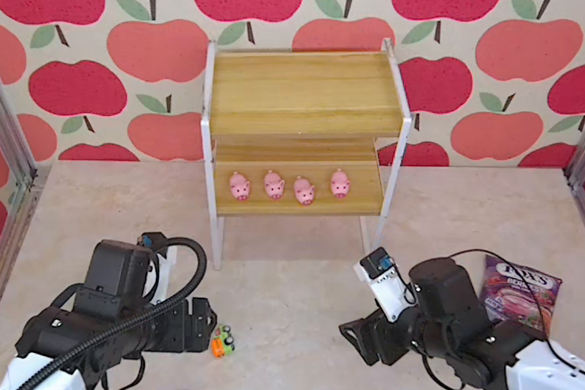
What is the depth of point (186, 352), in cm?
70.5
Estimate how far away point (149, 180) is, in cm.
122.7
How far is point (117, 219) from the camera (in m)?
1.157
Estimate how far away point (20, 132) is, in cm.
119.9
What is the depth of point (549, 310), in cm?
99.0
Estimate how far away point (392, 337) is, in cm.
76.7
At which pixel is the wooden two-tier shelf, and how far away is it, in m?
(309, 131), 0.823 m
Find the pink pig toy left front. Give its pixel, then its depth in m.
(238, 186), 0.958 m
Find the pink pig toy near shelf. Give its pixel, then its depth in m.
(340, 183), 0.963 m
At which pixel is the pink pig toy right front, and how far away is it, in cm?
(273, 184), 95.9 cm
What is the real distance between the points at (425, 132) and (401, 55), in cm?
19.7
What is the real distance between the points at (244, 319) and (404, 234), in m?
0.360
